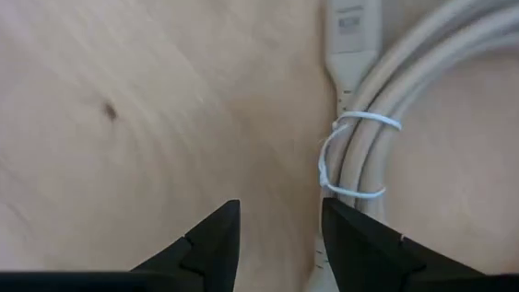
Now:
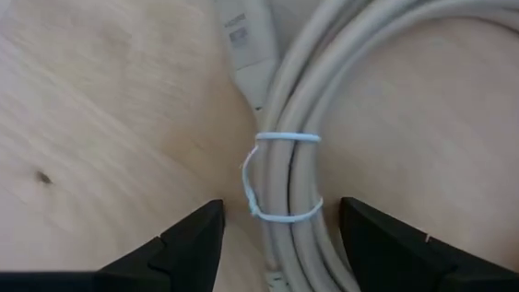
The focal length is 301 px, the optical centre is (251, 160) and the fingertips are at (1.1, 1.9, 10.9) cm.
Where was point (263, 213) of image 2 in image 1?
[331, 185]
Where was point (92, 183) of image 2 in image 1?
[156, 127]
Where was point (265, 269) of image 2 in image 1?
[317, 233]
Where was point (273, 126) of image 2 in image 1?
[364, 108]
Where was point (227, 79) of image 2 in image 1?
[316, 60]
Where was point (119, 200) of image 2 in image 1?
[178, 148]
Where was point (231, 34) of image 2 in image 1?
[341, 20]
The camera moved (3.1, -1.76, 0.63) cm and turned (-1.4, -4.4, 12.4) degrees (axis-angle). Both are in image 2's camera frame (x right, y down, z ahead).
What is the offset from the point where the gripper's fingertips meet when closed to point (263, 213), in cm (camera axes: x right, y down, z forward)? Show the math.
Match in image 1: (331, 185)
Lens distortion: small
Corrected for the turn = (331, 185) rotated by (1.4, 4.4, -12.4) degrees = (359, 157)
Shift in x = 359 - 263 = 96 px
Pixels from centre = 359 - 251 = 108 px
Depth = (focal length · move right - pixels from centre · move ahead) / shift = (301 · 3.1 - 108 · 0.63) / 96 = (933.1 - 68.04) / 96 = 865.06 / 96 = 9.0 cm
Right of the camera = (x - centre x) · depth / focal length = (263 - 251) · 9.0 / 301 = 0.4 cm
Down from the camera = (y - centre y) · depth / focal length = (213 - 160) · 9.0 / 301 = 1.6 cm
From the fingertips = (right, down, depth) - fingertips = (0.4, 1.6, 9.0) - (1.1, 1.9, 10.9) = (-0.7, -0.3, -1.9) cm
Between the fingers? yes
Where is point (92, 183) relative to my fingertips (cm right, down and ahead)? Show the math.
Match in image 1: (156, 127)
Lens distortion: small
Corrected for the turn = (156, 127) rotated by (1.4, 4.4, -12.4) degrees = (175, 139)
Shift in x = 175 - 92 = 83 px
Pixels from centre = 175 - 251 = -76 px
Depth = (focal length · move right - pixels from centre · move ahead) / shift = (301 · 3.1 - (-76) · 0.63) / 83 = (933.1 - (-47.88)) / 83 = 980.98 / 83 = 11.8 cm
Right of the camera = (x - centre x) · depth / focal length = (92 - 251) · 11.8 / 301 = -6.2 cm
Down from the camera = (y - centre y) · depth / focal length = (183 - 160) · 11.8 / 301 = 0.9 cm
From the fingertips = (right, down, depth) - fingertips = (-6.2, 0.9, 11.8) - (1.1, 1.9, 10.9) = (-7.3, -1.0, 0.9) cm
Between the fingers? no
